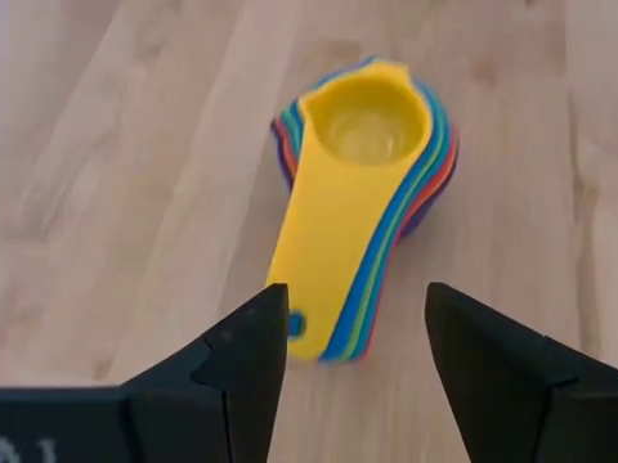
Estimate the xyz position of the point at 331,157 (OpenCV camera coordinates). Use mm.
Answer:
(10, -31, 175)

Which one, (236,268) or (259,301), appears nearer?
(259,301)

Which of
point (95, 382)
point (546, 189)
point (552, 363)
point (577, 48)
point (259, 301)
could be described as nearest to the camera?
point (552, 363)

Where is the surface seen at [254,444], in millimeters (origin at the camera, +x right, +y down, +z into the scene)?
(-10, 38, 74)

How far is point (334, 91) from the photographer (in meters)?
0.19

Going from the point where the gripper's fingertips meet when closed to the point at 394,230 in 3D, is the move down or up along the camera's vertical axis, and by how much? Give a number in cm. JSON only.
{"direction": "up", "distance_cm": 2.0}

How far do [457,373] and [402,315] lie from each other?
0.437ft

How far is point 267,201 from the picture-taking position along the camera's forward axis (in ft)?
0.81

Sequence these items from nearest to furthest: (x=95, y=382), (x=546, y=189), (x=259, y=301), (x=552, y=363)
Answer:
(x=552, y=363) → (x=259, y=301) → (x=95, y=382) → (x=546, y=189)

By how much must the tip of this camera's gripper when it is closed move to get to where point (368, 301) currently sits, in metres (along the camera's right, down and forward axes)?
(0.010, 0.008, 0.054)

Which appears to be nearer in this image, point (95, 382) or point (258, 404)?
point (258, 404)

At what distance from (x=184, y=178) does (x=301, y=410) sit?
0.15 metres

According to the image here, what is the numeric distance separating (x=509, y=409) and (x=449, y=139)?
142 millimetres

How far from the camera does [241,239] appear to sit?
24.0cm

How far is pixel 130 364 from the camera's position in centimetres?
21.6

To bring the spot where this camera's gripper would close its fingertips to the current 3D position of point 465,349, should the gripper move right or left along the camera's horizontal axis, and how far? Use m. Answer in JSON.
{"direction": "right", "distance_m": 0.018}

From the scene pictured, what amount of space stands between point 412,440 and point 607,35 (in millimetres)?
299

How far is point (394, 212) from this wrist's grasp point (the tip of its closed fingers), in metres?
0.07

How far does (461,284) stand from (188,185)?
0.17 meters

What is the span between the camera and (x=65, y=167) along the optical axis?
26.7 centimetres

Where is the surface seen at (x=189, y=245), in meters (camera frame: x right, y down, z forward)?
(-0.068, 0.008, 0.240)

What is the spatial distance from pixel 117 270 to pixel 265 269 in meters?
0.08

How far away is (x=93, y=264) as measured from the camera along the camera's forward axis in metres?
0.24

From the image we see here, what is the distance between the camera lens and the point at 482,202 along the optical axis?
0.24m

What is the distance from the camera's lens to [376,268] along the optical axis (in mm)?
166

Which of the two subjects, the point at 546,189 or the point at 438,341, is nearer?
the point at 438,341

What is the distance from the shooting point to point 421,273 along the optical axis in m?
0.23
